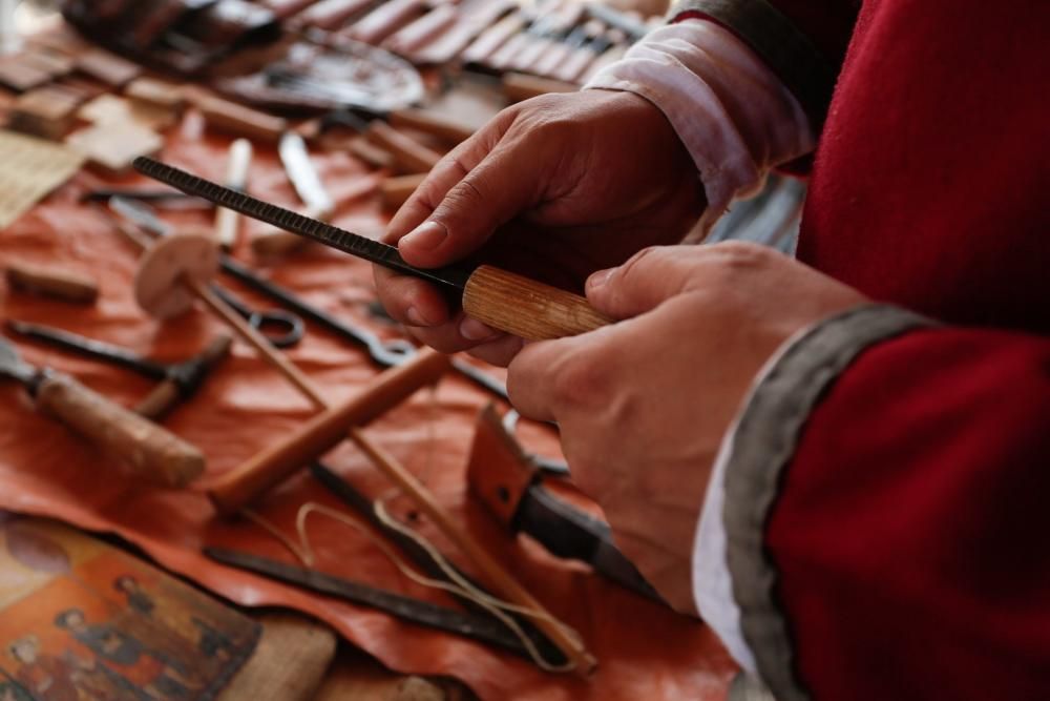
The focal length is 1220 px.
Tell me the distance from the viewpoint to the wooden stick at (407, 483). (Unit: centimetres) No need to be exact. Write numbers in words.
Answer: eighty centimetres
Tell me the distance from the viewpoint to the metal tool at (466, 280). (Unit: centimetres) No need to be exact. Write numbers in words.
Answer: fifty-nine centimetres
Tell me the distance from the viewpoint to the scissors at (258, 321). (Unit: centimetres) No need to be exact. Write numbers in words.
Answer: ninety-six centimetres
